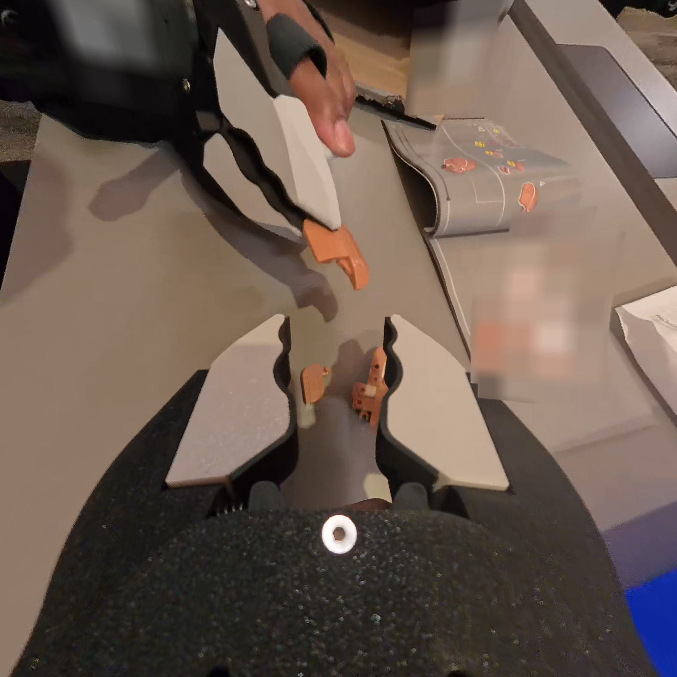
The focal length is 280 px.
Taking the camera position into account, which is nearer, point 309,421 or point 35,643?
point 35,643

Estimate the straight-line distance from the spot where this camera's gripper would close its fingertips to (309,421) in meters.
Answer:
0.080

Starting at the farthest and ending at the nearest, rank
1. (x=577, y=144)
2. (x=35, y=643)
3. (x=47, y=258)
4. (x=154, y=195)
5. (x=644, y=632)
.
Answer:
1. (x=577, y=144)
2. (x=154, y=195)
3. (x=47, y=258)
4. (x=644, y=632)
5. (x=35, y=643)

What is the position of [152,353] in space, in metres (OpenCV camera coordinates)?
(-0.125, 0.010, 0.191)

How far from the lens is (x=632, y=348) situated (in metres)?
0.230

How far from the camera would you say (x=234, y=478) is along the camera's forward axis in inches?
2.44

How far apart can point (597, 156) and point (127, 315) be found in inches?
19.56

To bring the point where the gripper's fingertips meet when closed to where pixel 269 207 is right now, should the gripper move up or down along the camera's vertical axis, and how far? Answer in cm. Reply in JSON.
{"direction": "up", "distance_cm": 5.8}

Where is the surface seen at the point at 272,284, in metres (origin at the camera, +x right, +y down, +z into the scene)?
(-0.051, -0.042, 0.221)

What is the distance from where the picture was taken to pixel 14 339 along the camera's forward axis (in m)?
0.184

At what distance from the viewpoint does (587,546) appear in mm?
52

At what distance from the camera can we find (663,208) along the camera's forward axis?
0.304m

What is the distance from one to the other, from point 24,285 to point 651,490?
457mm

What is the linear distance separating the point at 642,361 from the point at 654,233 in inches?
6.34

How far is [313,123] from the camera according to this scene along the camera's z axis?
13.5 cm

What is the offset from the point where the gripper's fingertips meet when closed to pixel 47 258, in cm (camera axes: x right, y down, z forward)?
(-21.1, -4.8, 6.2)

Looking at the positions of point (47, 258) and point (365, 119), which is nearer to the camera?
point (47, 258)

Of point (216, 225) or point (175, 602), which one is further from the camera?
point (216, 225)

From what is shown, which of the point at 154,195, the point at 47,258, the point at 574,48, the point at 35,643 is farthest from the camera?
the point at 574,48

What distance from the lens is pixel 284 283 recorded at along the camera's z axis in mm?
222

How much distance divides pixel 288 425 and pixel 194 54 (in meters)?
0.175

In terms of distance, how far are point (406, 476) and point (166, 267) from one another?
0.733 ft

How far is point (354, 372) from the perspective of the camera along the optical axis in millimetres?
203

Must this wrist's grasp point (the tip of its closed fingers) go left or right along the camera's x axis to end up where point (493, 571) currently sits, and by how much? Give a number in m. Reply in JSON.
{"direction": "right", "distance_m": 0.025}

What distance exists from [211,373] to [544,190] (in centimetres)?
28.6

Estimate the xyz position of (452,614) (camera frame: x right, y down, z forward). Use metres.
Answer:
(0.017, 0.040, 0.041)

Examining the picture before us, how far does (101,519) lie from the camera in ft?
0.178
